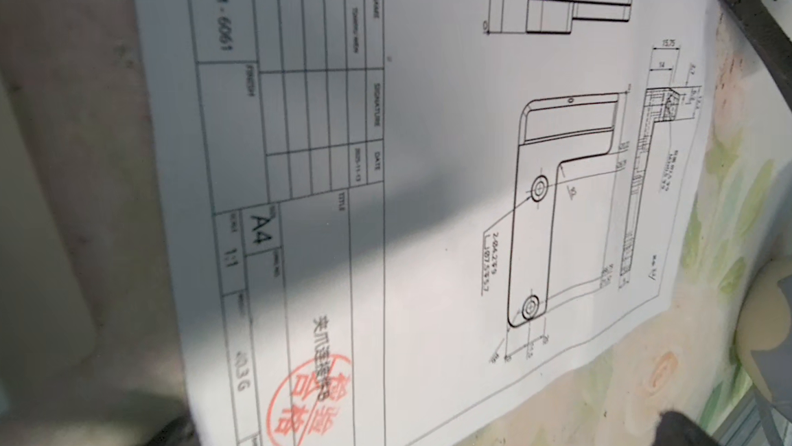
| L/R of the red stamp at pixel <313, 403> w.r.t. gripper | Left |
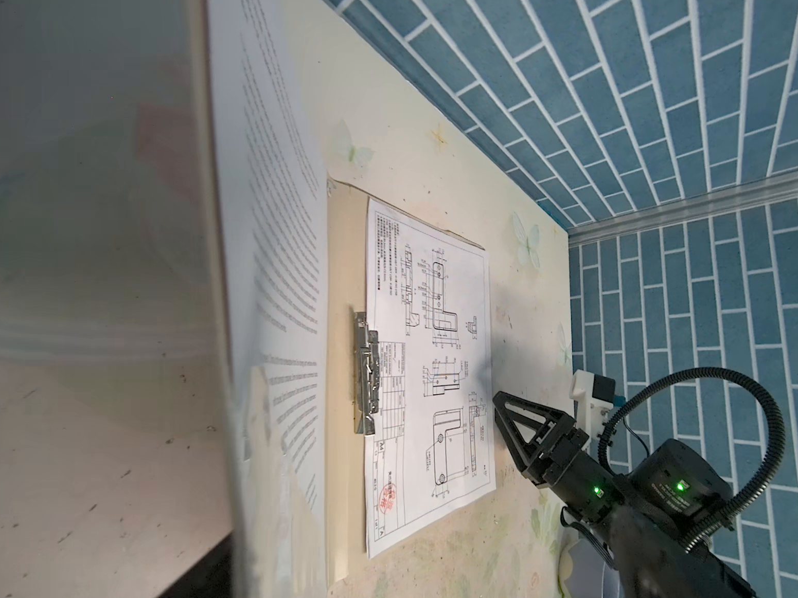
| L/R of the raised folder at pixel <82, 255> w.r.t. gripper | Left |
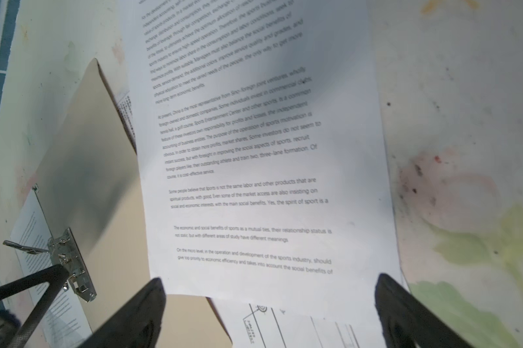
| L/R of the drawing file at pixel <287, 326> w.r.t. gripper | Right |
